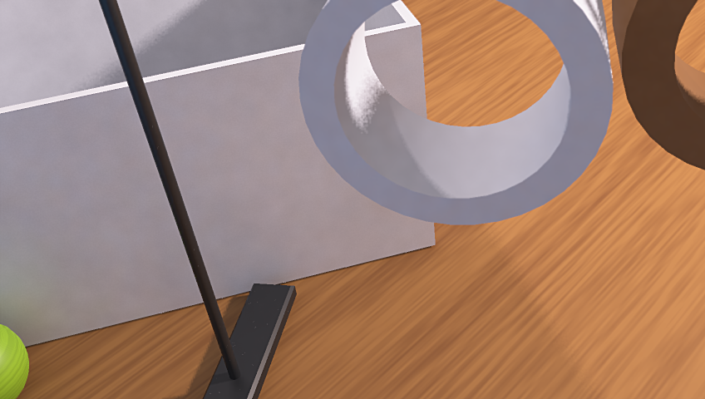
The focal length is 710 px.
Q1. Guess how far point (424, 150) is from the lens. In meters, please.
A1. 0.273 meters.

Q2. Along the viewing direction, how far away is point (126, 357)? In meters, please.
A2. 0.465 meters.

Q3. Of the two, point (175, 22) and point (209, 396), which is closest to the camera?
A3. Point (209, 396).

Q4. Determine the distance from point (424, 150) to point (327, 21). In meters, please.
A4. 0.074 meters.

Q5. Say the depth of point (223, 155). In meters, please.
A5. 0.431 meters.

